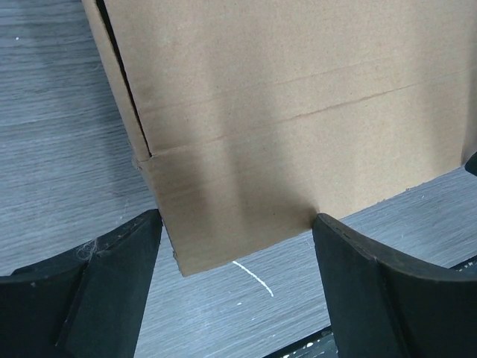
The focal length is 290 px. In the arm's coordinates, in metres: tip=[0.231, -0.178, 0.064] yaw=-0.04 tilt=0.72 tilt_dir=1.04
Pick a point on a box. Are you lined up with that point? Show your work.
Box: at (272, 113)
Where the gripper would land, going straight down: (234, 213)
Gap right in the picture ≈ 0.010 m
Gap up in the picture ≈ 0.050 m
Picture right, in the arm's axes = (cos(yaw), sin(yaw)) = (cos(-0.04), sin(-0.04)) = (0.999, -0.040)
Picture up, in the arm's axes = (-sin(yaw), cos(yaw)) = (0.040, 0.999)
Move = gap right · picture right + gap up · picture up = 0.010 · (0.999, -0.040) + 0.050 · (0.040, 0.999) = (0.012, 0.050) m
New position = tip + move = (0.231, -0.178) + (0.012, 0.050) = (0.243, -0.128) m
Distance to move = √(0.012² + 0.050²) = 0.051 m
Lined up (within 0.02 m)? 0.051 ≥ 0.02, so no
